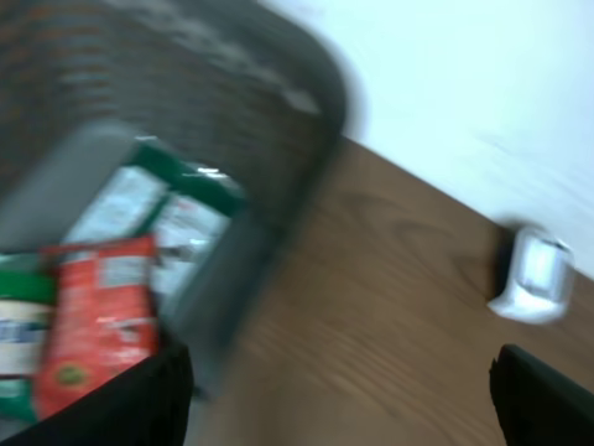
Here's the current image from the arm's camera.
### How much distance separates the camera from the small orange packet?
1. 37.7 cm
2. 11.0 cm
3. 20.3 cm
4. 5.9 cm
1.

### Do you need to move left to be aligned with the small orange packet?
1. Yes
2. No
1.

